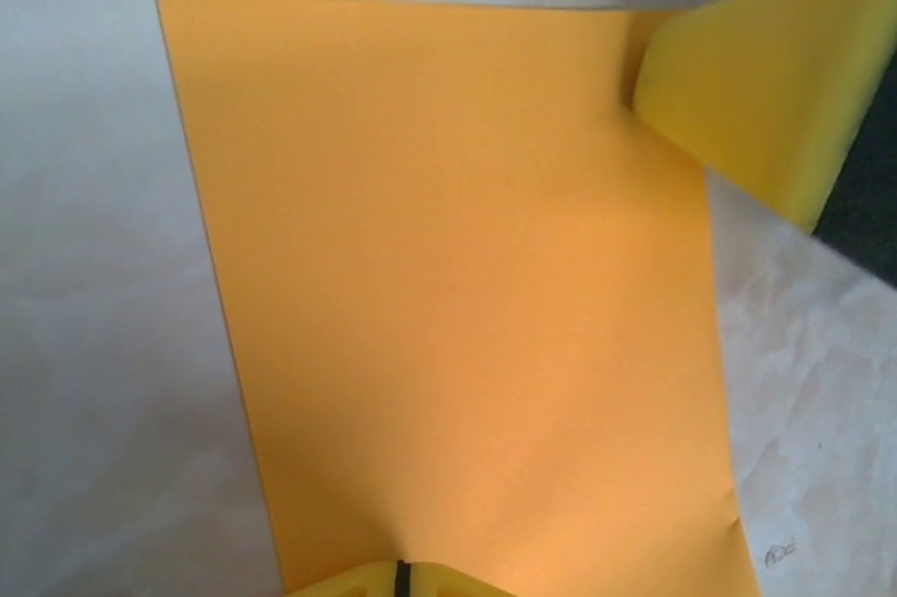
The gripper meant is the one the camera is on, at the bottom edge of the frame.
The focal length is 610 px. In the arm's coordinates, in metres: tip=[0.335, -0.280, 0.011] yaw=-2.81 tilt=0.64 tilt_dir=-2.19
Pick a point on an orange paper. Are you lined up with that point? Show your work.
Orange paper: pixel (461, 249)
Going straight down, the gripper lands at: (396, 590)
Gap right in the image ≈ 0.011 m
Gap up in the image ≈ 0.053 m
Image right, in the arm's axes = (cos(yaw), sin(yaw)) = (cos(-2.81), sin(-2.81)) = (-0.946, -0.326)
Image up, in the arm's axes = (-sin(yaw), cos(yaw)) = (0.326, -0.946)
Move = gap right × image right + gap up × image up = 0.011 × (-0.946, -0.326) + 0.053 × (0.326, -0.946) = (0.007, -0.054) m
Target = tip + move = (0.335, -0.280) + (0.007, -0.054) = (0.342, -0.334) m
Distance to move = √(0.007² + (-0.054)²) = 0.054 m
Lined up (within 0.02 m)? 0.054 ≥ 0.02, so no
